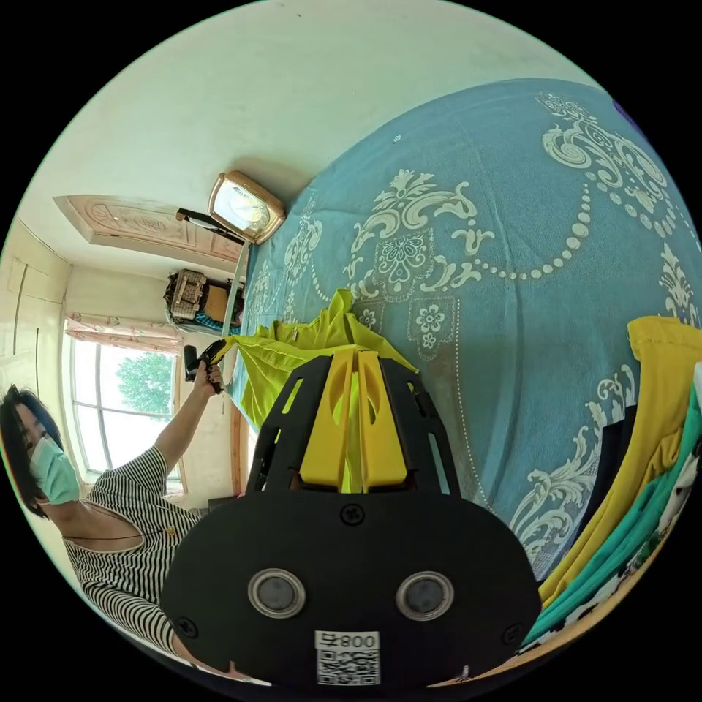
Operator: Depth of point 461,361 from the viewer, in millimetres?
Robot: Roughly 186 mm from the viewpoint.
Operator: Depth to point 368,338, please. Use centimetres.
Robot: I'd estimate 26.1 cm.
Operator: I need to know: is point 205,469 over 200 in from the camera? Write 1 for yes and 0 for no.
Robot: 0
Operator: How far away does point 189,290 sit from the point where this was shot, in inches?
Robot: Estimated at 60.5 in.
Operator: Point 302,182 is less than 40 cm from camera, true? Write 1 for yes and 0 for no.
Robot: 0
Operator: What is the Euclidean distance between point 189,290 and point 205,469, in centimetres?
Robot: I'd say 255.0 cm.
